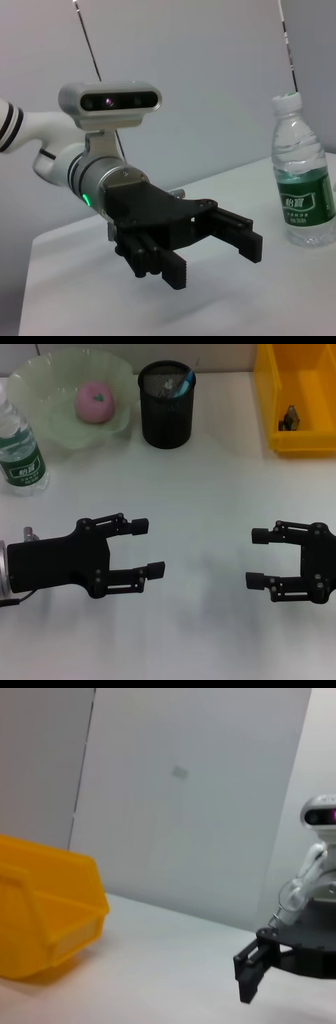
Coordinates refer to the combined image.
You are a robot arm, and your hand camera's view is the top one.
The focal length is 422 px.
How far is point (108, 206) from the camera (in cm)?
37.4
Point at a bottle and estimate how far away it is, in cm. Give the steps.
Position in the image: (303, 175)
Endpoints: (286, 94), (315, 246)
Size in the image = sqrt((315 - 286)^2 + (246 - 94)^2) = 155 px
Real size ≈ 18.0 cm
Distance = focal length * real size / size in the image = 422 * 18.0 / 155 = 49.0 cm
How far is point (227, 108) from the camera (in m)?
0.899
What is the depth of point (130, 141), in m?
0.853
